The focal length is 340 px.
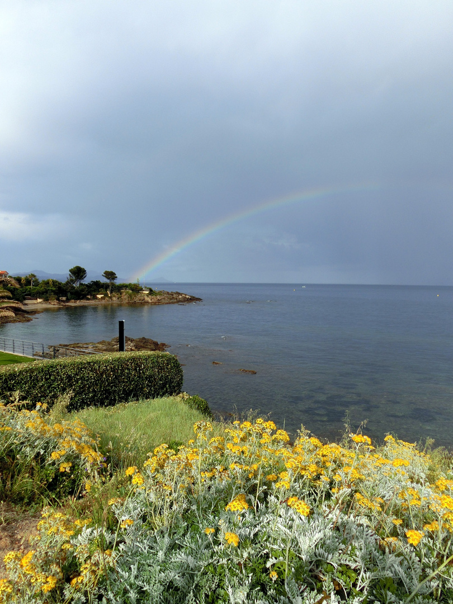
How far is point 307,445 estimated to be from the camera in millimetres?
4430

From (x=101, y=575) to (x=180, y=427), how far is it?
195 inches

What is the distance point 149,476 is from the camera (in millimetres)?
3674

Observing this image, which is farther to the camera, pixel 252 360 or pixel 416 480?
pixel 252 360

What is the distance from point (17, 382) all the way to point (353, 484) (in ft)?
31.9

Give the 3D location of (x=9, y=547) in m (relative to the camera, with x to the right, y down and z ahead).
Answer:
(-2.16, 2.45, 3.37)

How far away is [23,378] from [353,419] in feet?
45.8

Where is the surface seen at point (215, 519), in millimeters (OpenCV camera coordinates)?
(-101, 2024, 3143)

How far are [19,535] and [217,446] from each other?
2295 mm

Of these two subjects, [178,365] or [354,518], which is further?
[178,365]

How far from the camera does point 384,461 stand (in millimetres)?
4246

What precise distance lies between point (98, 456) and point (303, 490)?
236 cm

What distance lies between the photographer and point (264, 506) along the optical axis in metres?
3.49

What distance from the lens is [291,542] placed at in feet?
9.51

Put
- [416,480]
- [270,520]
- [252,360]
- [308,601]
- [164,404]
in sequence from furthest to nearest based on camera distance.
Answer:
[252,360]
[164,404]
[416,480]
[270,520]
[308,601]

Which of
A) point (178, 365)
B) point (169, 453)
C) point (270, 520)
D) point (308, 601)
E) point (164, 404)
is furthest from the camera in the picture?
point (178, 365)

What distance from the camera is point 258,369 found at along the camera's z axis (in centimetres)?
2503

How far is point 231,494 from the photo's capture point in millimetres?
3691

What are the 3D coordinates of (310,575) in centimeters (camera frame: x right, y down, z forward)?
(68, 222, 274)

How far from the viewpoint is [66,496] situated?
4.30 m

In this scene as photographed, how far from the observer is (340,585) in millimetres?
2631

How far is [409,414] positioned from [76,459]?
17012 mm

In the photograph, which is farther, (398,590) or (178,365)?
(178,365)
